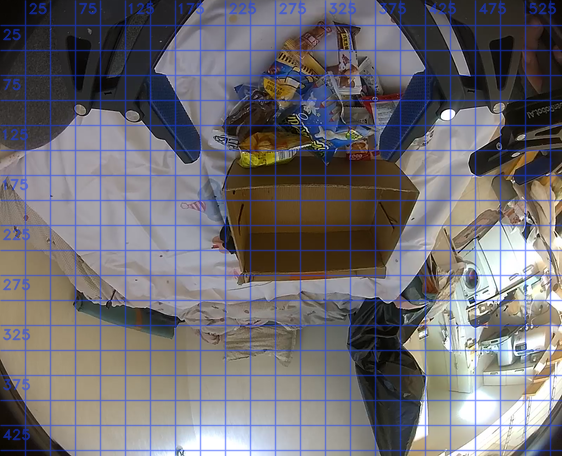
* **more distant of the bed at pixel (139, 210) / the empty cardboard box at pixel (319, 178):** bed
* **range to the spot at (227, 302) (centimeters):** 88.7
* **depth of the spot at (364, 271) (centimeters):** 51.0
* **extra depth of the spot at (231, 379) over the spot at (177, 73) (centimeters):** 122.2
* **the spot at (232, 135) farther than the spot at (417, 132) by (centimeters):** 19.5
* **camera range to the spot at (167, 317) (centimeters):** 117.1
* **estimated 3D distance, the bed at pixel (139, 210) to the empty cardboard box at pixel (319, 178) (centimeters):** 34.4
